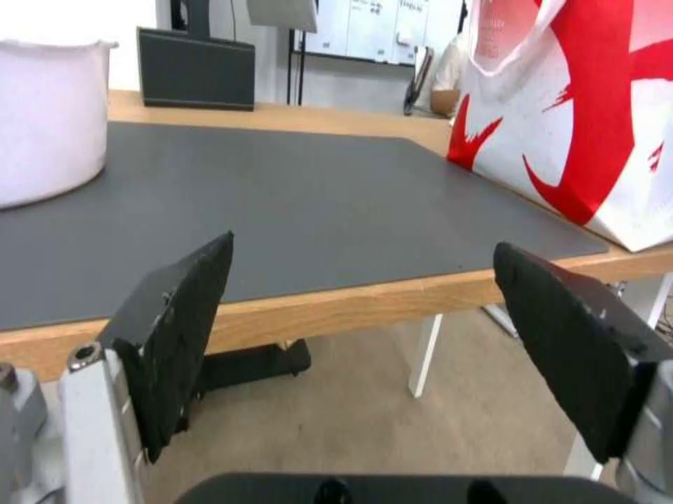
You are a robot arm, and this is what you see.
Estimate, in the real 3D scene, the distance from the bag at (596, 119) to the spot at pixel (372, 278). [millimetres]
approx. 288 mm
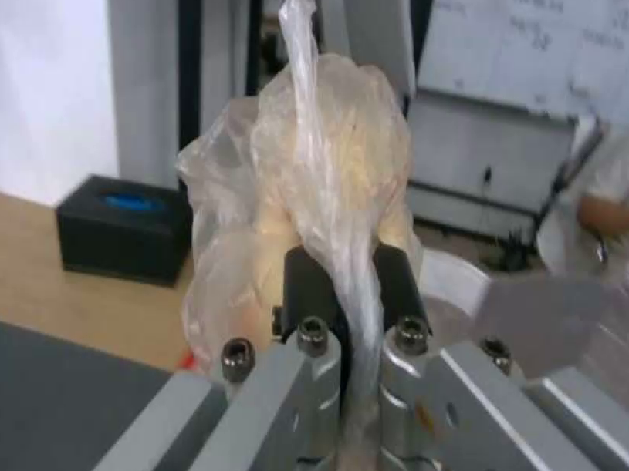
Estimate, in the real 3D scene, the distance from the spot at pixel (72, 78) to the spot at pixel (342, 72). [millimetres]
approx. 786 mm
